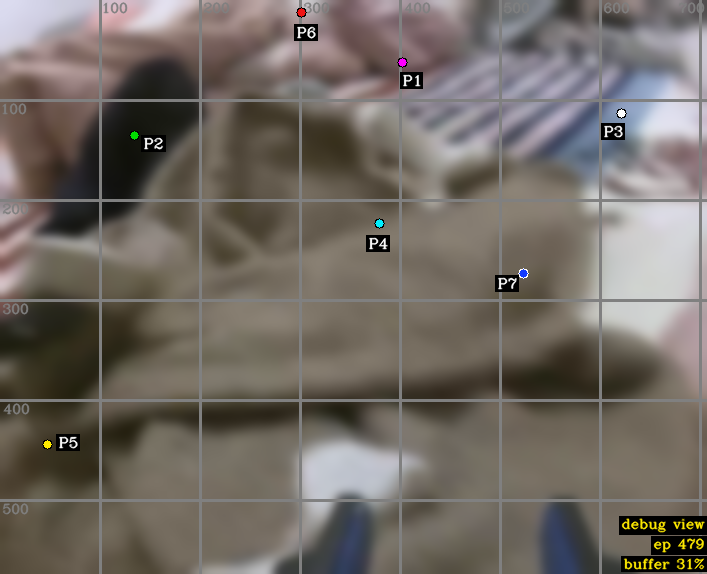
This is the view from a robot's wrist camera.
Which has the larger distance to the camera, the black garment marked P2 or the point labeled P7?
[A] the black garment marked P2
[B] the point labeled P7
[A]
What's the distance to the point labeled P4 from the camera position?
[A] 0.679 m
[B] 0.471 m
[B]
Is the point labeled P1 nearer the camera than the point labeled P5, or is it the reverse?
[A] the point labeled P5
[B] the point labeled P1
[A]
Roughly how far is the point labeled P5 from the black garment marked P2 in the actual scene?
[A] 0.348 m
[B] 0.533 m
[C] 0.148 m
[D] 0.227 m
[A]
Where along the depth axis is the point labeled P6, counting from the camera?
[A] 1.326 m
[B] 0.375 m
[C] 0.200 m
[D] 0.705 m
[A]
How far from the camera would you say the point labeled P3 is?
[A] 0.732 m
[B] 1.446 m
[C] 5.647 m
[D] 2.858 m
[A]
